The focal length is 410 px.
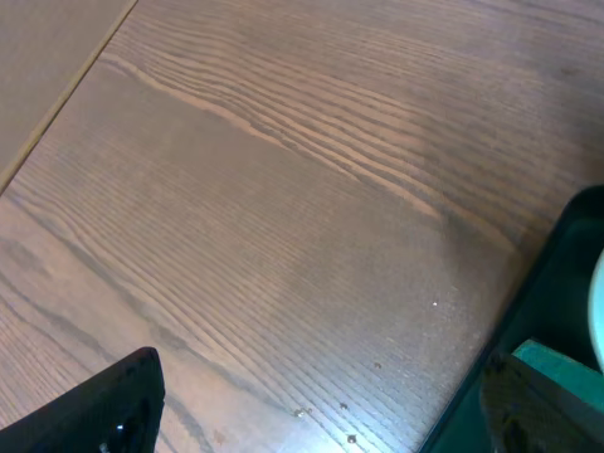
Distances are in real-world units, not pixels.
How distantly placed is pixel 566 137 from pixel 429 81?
117 mm

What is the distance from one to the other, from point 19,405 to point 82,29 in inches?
16.28

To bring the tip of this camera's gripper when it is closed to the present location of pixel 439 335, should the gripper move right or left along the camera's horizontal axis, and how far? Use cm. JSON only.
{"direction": "right", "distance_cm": 9.3}

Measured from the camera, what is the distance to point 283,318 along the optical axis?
1.070ft

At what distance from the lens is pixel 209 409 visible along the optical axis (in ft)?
1.069

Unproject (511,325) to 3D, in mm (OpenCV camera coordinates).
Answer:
(140, 66, 265)

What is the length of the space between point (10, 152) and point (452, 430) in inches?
21.36

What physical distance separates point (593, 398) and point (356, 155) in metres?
0.233

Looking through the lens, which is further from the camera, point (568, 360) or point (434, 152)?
point (434, 152)

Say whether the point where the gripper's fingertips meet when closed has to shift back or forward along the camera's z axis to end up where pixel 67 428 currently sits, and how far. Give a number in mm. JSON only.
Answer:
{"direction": "back", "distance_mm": 32}

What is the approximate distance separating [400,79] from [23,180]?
434mm

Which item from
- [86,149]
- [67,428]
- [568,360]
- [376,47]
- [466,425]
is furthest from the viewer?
[86,149]

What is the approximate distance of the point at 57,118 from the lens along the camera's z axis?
49.5cm

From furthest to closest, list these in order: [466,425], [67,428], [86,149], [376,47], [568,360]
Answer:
[86,149]
[376,47]
[466,425]
[568,360]
[67,428]

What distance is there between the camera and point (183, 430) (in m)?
0.328

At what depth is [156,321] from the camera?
367mm

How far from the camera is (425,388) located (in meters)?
0.276

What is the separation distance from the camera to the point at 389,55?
365 mm

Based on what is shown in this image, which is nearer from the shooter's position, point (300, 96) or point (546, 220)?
point (546, 220)

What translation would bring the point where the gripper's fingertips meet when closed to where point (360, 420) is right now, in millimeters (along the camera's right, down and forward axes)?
(37, 103, 189)

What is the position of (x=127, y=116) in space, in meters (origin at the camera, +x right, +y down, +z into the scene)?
(-0.190, -0.121, 0.457)

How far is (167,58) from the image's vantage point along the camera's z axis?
463 millimetres

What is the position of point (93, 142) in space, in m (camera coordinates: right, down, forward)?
(-0.230, -0.093, 0.463)

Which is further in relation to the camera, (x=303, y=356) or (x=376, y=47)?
(x=376, y=47)

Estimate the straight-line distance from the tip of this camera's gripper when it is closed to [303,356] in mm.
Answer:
226

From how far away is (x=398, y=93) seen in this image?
1.151 ft

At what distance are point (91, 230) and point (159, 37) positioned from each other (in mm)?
235
